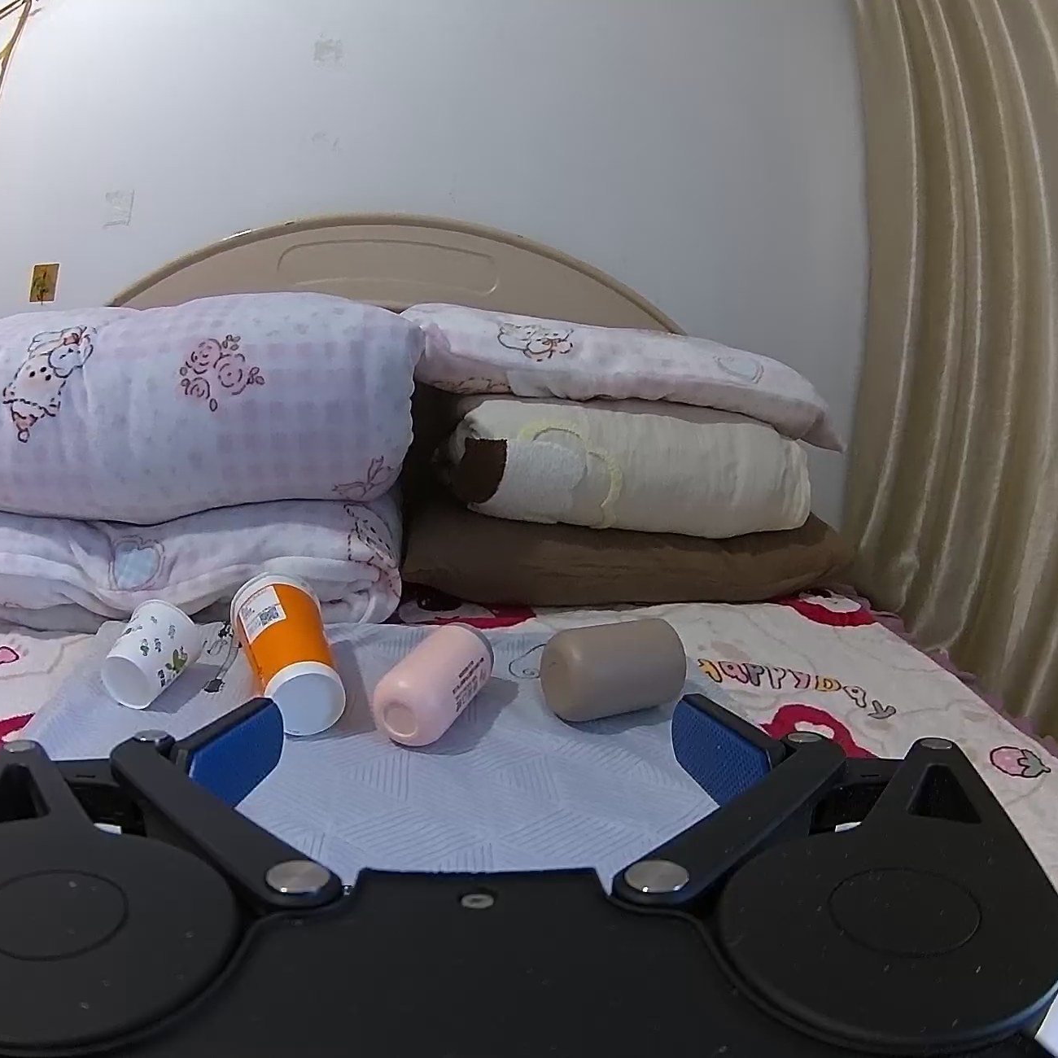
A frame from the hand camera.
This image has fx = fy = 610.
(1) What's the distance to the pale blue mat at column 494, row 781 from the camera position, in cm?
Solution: About 40.3 cm.
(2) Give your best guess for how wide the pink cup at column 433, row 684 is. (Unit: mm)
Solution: About 60 mm.
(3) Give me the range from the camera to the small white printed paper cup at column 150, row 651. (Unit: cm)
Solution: About 43.8 cm.
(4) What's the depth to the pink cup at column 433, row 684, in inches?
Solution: About 16.9 in.
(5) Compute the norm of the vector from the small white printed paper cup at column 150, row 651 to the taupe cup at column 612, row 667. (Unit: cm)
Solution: About 36.7 cm.
